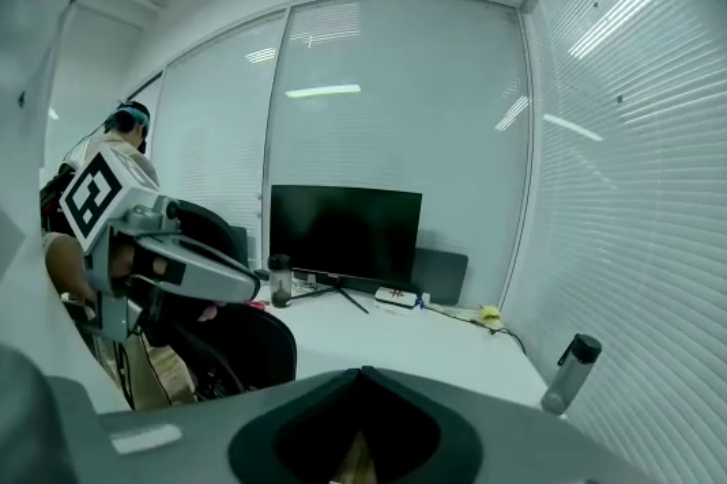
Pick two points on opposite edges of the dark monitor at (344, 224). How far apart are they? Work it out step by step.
True size: about 33.7 cm
Endpoints: (342, 274), (347, 187)
Size in the image = sqrt((347 - 342)^2 + (274 - 187)^2) = 87 px
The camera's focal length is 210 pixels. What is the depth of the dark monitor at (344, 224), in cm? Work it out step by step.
Depth = focal length * true size / size in the image = 210 * 33.7 / 87 = 81.3 cm
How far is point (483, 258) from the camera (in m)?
0.848
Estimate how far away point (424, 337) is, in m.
0.650
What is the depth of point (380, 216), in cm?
74.4
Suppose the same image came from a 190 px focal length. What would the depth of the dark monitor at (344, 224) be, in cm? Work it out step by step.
Depth = focal length * true size / size in the image = 190 * 33.7 / 87 = 73.6 cm
